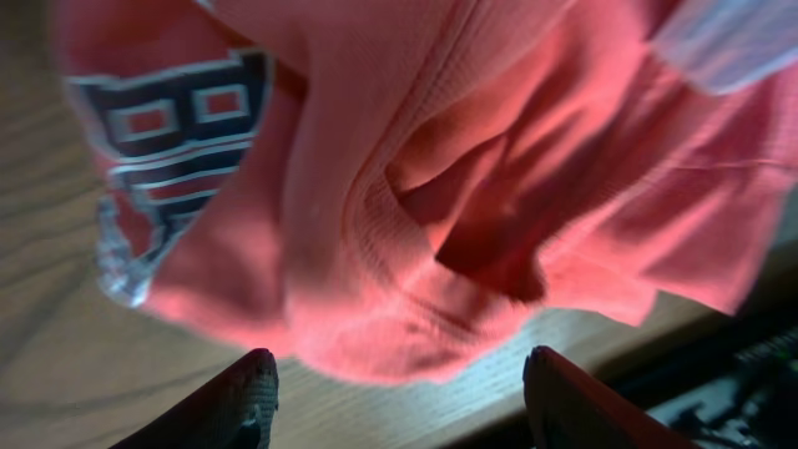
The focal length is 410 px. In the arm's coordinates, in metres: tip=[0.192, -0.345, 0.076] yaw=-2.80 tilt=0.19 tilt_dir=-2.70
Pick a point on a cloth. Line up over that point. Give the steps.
Cloth: at (403, 170)
Spot straight below the gripper: (380, 298)
Error right in the image ≈ 0.009 m
Error up in the image ≈ 0.035 m
Image right, in the arm's axes = (cos(yaw), sin(yaw)) = (cos(-2.80), sin(-2.80)) = (-0.942, -0.335)
Image up, in the arm's axes = (-sin(yaw), cos(yaw)) = (0.335, -0.942)
Move = error right × image right + error up × image up = 0.009 × (-0.942, -0.335) + 0.035 × (0.335, -0.942) = (0.003, -0.036) m
Goal = tip + move = (0.192, -0.345) + (0.003, -0.036) = (0.195, -0.381) m
Distance to move = √(0.003² + (-0.036)²) = 0.036 m
Lined up already (within 0.02 m)? 0.036 ≥ 0.02, so no
